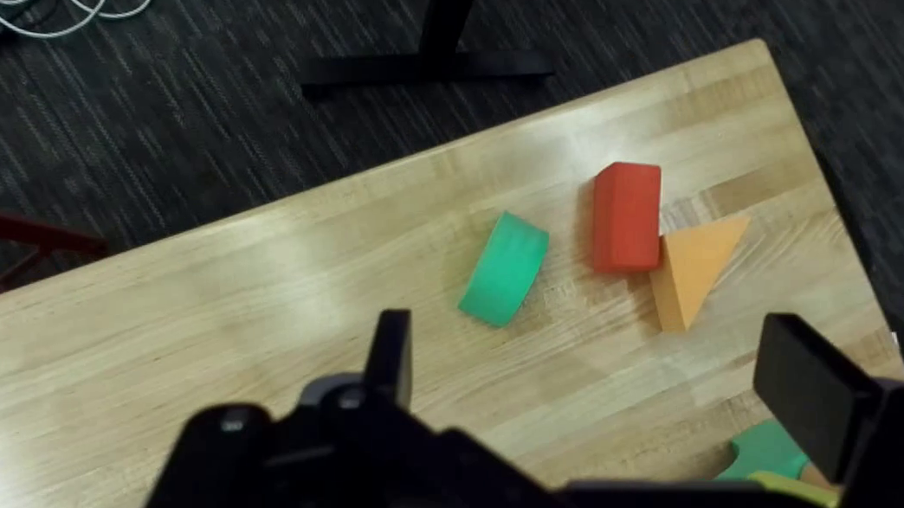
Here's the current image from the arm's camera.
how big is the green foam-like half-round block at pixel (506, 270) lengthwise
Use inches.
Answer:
Approx. 3.1 inches.
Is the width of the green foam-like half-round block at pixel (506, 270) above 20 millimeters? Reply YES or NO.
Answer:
YES.
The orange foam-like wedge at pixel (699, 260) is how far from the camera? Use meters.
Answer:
Approx. 0.462 meters.
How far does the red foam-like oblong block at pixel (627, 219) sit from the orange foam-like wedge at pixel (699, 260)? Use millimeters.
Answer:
Approx. 62 millimeters.
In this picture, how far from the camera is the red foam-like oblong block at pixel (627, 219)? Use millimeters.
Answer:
Approx. 454 millimeters.
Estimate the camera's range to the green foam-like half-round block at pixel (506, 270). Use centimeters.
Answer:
Approx. 43.6 centimeters.
